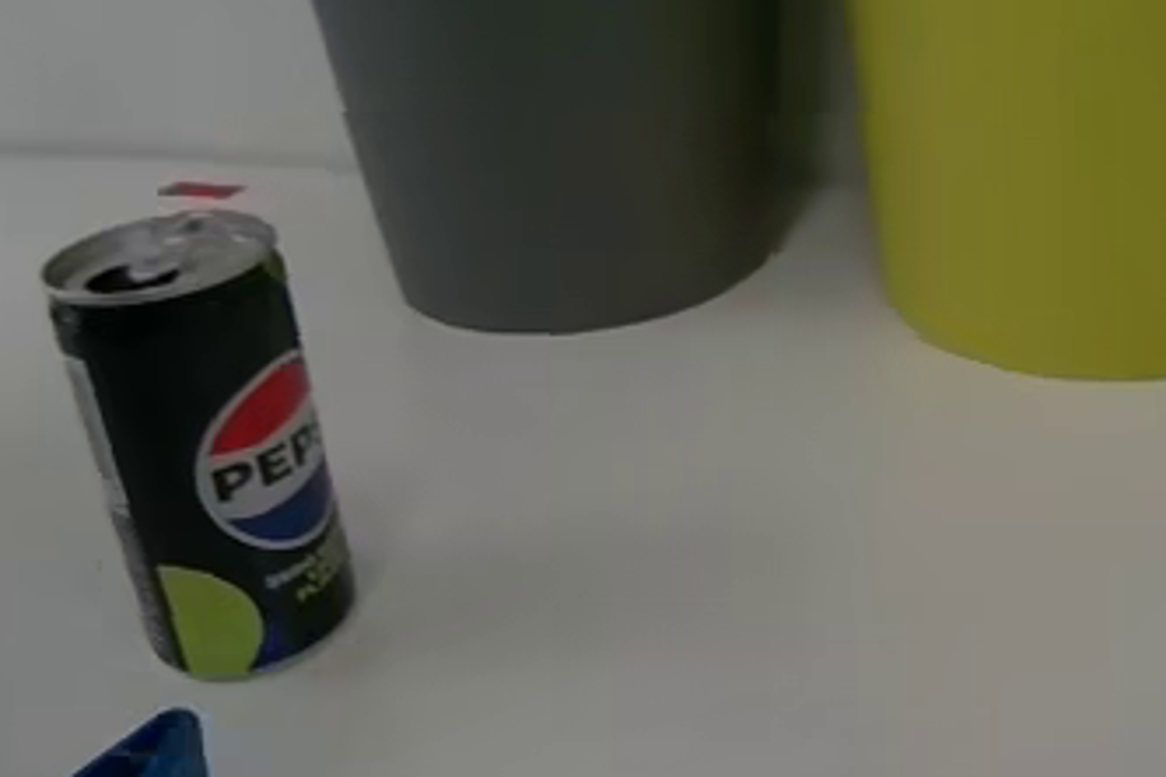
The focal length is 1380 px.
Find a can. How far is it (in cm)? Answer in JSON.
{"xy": [190, 379], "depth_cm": 29.9}
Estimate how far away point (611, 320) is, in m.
0.504
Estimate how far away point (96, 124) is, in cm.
76.0
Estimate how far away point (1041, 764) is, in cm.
28.8
